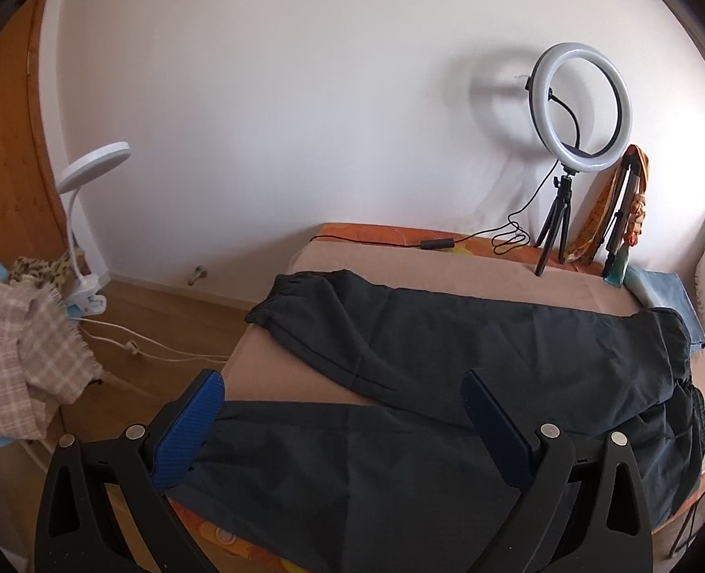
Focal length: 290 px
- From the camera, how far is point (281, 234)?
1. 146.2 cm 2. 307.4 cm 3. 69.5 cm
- 3.
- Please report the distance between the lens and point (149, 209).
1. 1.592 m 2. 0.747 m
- 2.
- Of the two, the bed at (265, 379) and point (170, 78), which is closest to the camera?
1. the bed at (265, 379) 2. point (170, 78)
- 1.
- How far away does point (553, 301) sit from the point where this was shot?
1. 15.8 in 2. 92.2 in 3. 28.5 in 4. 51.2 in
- 1.
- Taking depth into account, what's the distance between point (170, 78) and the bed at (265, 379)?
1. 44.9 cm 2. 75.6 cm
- 2.
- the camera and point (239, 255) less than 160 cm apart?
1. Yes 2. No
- 1.
